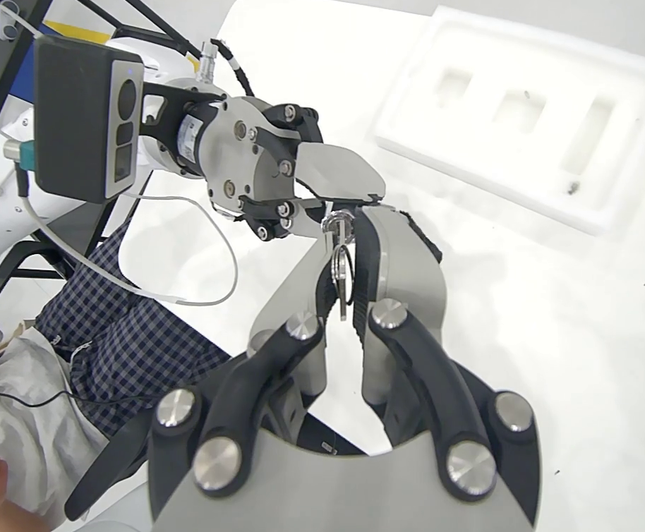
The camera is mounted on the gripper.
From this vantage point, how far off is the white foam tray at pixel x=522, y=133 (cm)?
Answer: 37.5 cm
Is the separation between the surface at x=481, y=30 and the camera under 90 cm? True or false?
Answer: true
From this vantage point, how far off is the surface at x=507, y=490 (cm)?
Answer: 5.6 cm
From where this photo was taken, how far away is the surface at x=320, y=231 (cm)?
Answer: 19.8 cm
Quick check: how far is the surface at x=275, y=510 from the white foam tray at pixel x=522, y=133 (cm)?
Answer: 45.2 cm
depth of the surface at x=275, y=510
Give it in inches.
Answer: 2.2 in
